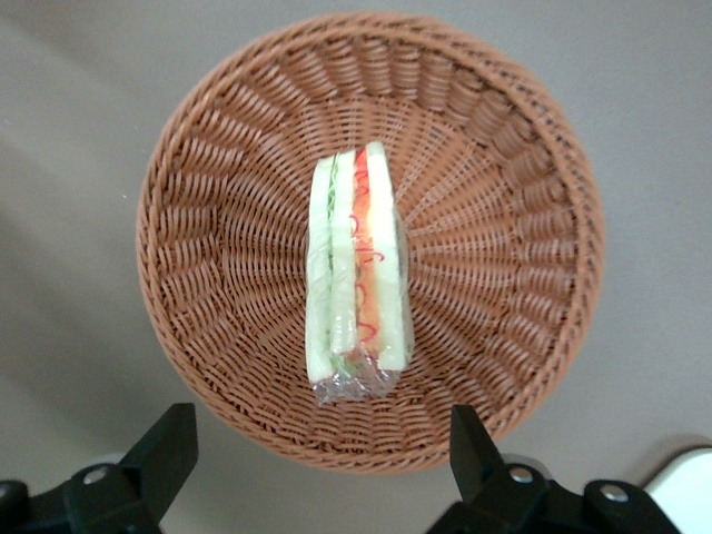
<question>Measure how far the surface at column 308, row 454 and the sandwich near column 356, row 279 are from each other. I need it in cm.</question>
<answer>15.1 cm</answer>
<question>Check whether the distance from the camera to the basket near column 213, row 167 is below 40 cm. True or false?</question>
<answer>true</answer>
